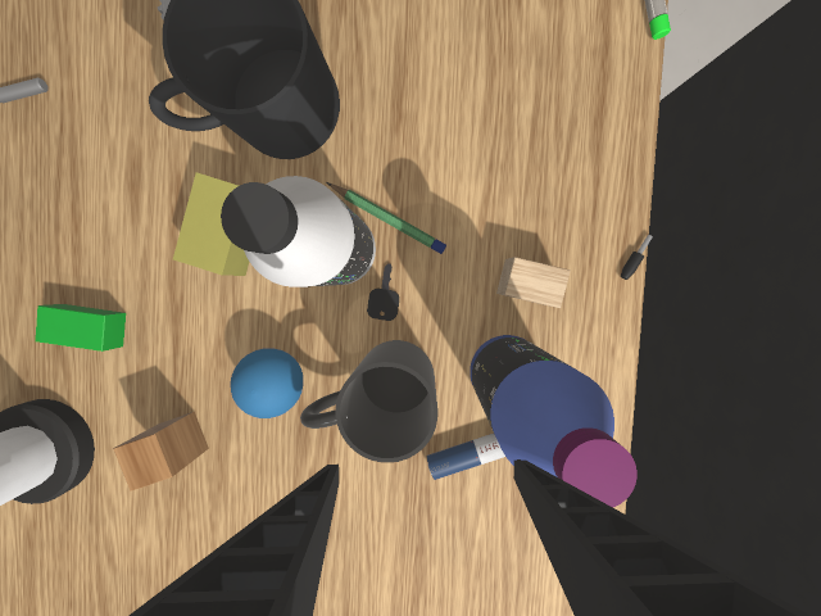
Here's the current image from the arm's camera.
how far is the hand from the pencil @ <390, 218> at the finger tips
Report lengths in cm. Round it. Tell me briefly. Looks like 24 cm.
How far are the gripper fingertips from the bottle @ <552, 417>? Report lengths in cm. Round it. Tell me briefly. approx 9 cm
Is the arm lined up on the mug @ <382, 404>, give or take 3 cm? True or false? false
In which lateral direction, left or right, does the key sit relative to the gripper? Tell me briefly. Hmm, left.
